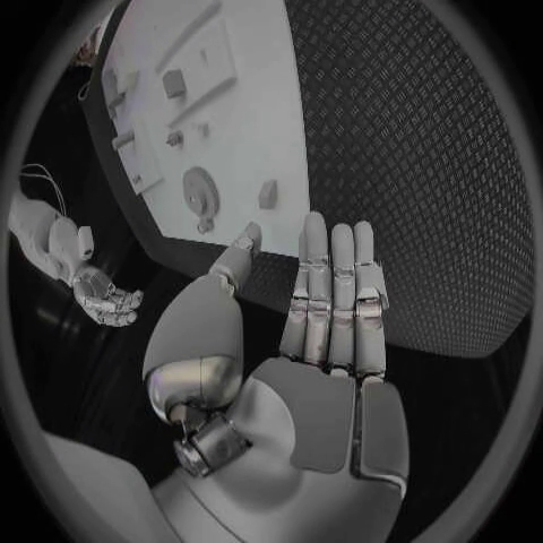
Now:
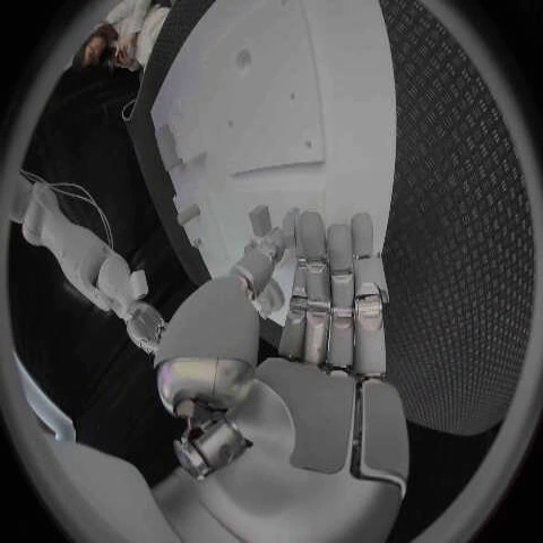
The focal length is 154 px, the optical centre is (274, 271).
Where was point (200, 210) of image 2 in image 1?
[136, 135]
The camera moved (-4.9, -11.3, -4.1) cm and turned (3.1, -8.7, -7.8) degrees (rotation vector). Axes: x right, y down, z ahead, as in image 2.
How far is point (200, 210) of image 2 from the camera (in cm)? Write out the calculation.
In image 1: (136, 135)
Lens distortion: too large to triangulate
Estimated depth ≈ 22.8 cm
